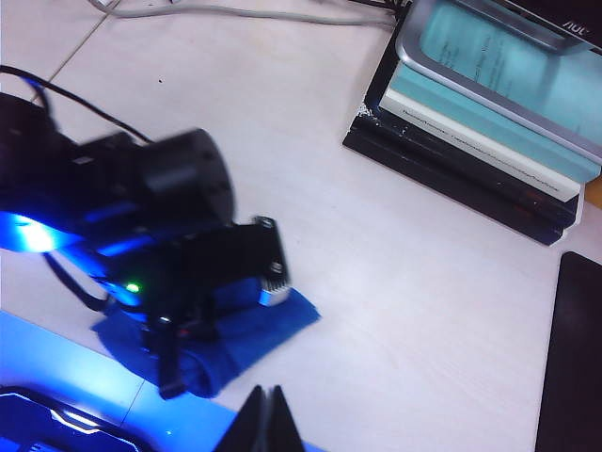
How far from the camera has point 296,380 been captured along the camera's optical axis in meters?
0.421

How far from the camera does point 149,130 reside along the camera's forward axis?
480 mm

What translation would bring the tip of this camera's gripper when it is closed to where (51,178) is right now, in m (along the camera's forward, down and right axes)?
(0.123, -0.061, -0.121)

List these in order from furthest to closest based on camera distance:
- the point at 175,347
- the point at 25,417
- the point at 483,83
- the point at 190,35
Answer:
the point at 25,417
the point at 190,35
the point at 483,83
the point at 175,347

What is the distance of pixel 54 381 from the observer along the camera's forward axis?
3.394 feet

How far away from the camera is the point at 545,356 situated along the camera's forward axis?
1.617 feet

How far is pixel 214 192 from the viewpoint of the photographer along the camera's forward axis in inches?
10.05

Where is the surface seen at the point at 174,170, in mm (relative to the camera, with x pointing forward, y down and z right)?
(234, -29, -72)

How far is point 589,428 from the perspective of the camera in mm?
471

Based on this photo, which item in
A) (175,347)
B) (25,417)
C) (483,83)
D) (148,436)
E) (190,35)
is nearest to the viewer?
(175,347)

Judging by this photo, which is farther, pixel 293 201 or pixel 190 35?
pixel 190 35

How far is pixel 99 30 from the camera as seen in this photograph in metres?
0.512

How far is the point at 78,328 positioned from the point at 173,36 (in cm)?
35.9

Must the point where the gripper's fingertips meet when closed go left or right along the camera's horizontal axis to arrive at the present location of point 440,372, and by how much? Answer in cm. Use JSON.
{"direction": "right", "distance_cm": 15.2}

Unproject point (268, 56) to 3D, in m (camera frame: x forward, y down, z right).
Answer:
(0.556, -0.217, -0.049)

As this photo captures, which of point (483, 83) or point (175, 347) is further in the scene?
point (483, 83)

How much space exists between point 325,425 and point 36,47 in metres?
0.514

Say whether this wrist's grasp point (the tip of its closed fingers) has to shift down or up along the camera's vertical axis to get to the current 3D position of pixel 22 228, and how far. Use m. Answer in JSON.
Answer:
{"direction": "up", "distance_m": 0.035}

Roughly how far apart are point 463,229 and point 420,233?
0.191 ft

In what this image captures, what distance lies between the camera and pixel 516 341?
1.613ft

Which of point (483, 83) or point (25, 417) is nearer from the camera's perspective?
point (483, 83)

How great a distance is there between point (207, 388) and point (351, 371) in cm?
14.6

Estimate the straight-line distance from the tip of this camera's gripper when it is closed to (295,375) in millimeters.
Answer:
345

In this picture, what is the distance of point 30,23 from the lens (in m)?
0.494

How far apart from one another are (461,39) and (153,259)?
0.431m

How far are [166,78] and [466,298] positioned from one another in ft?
1.431

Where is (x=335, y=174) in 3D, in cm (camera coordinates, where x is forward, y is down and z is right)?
(51.6, -6.0, 3.5)
